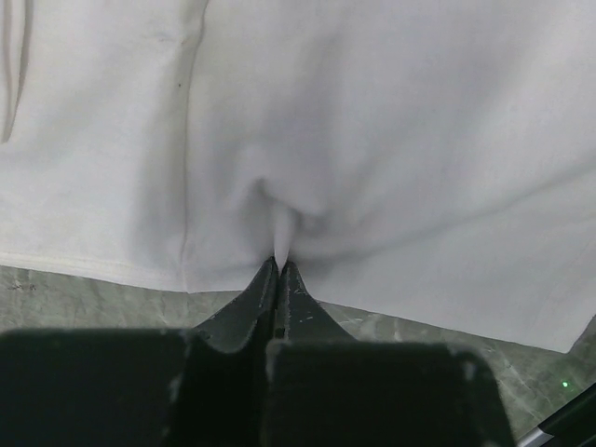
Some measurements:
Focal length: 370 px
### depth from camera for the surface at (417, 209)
13.7 centimeters

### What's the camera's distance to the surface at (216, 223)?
14.4 centimeters

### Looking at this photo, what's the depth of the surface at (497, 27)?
10.9 centimeters

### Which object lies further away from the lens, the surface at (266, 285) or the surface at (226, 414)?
the surface at (266, 285)

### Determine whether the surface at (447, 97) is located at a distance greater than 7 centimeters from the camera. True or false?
true

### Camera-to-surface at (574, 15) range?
10.7 centimeters

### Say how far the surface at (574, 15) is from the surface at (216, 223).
13.4 centimeters

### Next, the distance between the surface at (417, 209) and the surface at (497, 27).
6.2 centimeters

